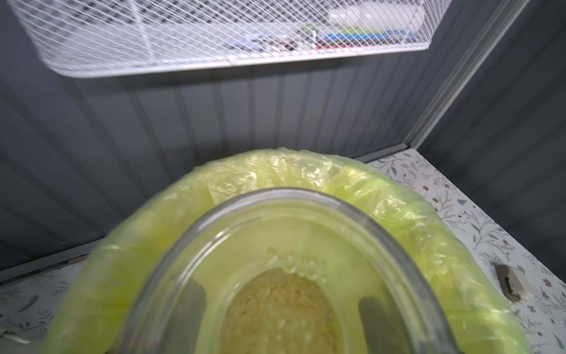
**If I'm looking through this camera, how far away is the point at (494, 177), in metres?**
0.54 metres

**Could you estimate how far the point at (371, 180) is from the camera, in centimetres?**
19 centimetres

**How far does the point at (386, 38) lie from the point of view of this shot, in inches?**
9 inches

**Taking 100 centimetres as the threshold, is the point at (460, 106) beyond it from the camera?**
no

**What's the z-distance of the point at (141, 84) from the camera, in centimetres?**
27 centimetres

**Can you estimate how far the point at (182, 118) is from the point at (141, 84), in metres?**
0.07 metres

